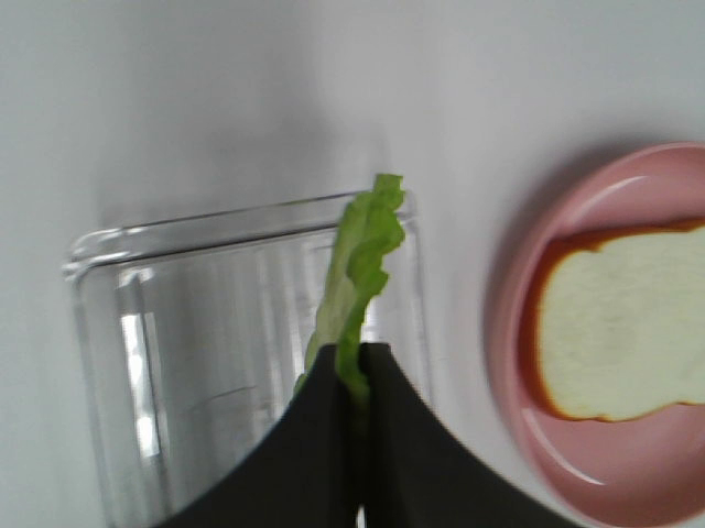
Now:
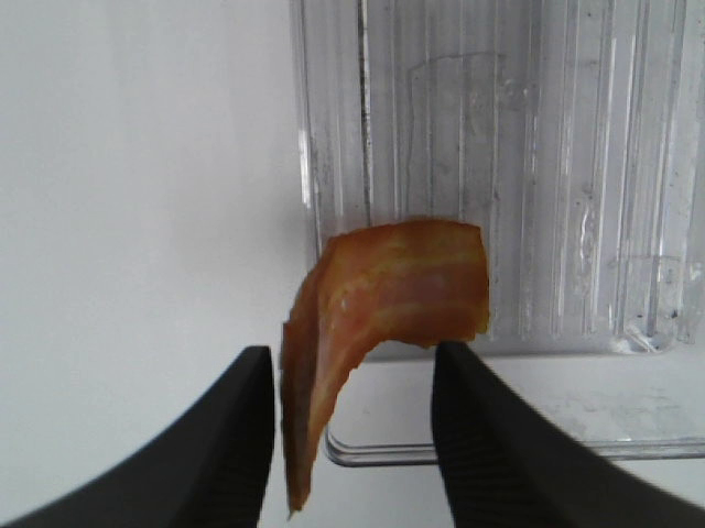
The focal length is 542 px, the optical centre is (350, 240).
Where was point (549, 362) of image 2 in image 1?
out of view
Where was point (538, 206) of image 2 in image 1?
hidden
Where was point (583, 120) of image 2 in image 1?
hidden
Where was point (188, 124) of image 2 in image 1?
[26, 484]
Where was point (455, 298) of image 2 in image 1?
out of view
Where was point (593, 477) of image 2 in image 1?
on the gripper
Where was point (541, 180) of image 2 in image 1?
hidden
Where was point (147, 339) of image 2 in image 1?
out of view
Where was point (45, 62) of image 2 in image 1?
out of view
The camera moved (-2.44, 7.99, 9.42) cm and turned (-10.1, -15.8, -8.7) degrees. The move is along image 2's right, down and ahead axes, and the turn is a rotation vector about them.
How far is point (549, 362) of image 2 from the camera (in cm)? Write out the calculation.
In image 1: out of view, so can't triangulate
Estimated depth ~ 20.0 cm
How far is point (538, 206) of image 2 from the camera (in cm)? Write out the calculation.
In image 1: hidden, so can't triangulate
Estimated depth ~ 18.7 cm
